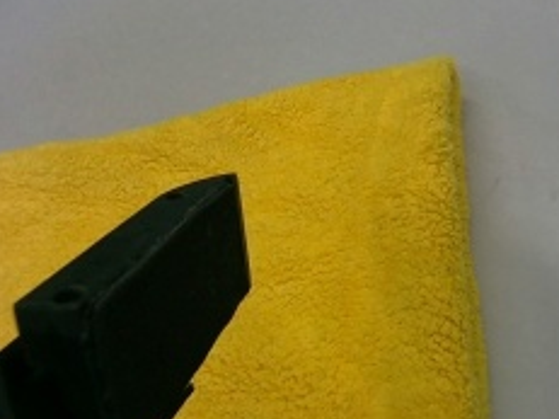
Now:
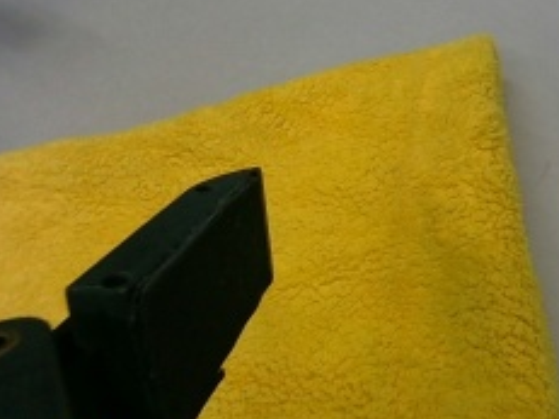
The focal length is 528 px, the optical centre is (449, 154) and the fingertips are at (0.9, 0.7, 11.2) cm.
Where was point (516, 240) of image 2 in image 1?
[451, 248]
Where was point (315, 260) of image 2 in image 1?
[273, 261]
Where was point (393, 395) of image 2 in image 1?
[332, 387]
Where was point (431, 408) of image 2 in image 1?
[364, 399]
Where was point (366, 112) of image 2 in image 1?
[331, 125]
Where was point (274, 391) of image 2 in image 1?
[226, 380]
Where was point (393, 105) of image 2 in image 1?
[354, 119]
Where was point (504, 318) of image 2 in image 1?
[433, 318]
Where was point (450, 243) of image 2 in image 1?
[392, 248]
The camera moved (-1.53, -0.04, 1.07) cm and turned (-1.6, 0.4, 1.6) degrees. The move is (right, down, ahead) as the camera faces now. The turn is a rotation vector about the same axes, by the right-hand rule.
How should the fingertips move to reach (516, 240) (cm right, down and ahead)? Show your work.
Same point in image 1: (451, 248)
Lens distortion: small
Without the rotation = (451, 248) rotated by (1.6, -0.4, -1.6) degrees = (450, 233)
Parallax in x = 450 - 516 = -66 px
Pixels from centre = 450 - 449 = 1 px
Depth = (focal length * move right - pixels from centre * move ahead) / parallax = (528 * (-1.53) - 1 * 1.07) / (-66) = (-807.84 - 1.07) / (-66) = -808.91 / (-66) = 12.3 cm
Right of the camera = (x - centre x) * depth / focal length = (516 - 449) * 12.3 / 528 = 1.6 cm
Down from the camera = (y - centre y) * depth / focal length = (240 - 154) * 12.3 / 528 = 2.0 cm
Offset = (right, down, depth) - fingertips = (1.6, 2.0, 12.3) - (0.9, 0.7, 11.2) = (0.7, 1.3, 1.1) cm
Would the fingertips close on that exact spot? maybe
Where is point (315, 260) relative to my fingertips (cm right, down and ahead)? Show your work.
Same point in image 1: (273, 261)
Lens distortion: small
Without the rotation = (273, 261) rotated by (1.6, -0.4, -1.6) degrees = (273, 251)
Parallax in x = 273 - 315 = -42 px
Pixels from centre = 273 - 449 = -176 px
Depth = (focal length * move right - pixels from centre * move ahead) / parallax = (528 * (-1.53) - (-176) * 1.07) / (-42) = (-807.84 - (-188.32)) / (-42) = -619.52 / (-42) = 14.8 cm
Right of the camera = (x - centre x) * depth / focal length = (315 - 449) * 14.8 / 528 = -3.8 cm
Down from the camera = (y - centre y) * depth / focal length = (260 - 154) * 14.8 / 528 = 3.0 cm
Offset = (right, down, depth) - fingertips = (-3.8, 3.0, 14.8) - (0.9, 0.7, 11.2) = (-4.7, 2.3, 3.6) cm
Would the fingertips close on that exact spot? no
